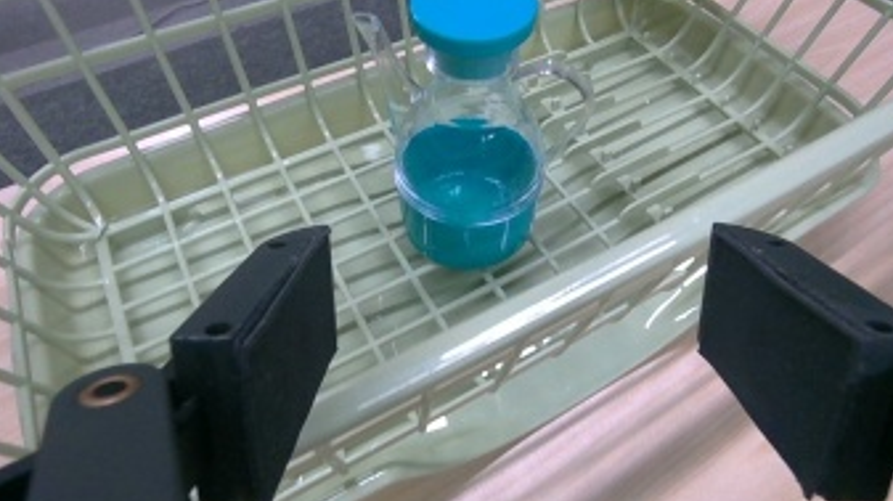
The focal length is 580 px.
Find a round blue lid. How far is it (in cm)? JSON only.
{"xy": [472, 1], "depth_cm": 19.0}
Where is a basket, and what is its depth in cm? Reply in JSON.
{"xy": [83, 237], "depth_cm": 26.5}
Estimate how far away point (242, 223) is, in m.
0.282
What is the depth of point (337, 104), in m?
0.319
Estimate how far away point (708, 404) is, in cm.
26.6
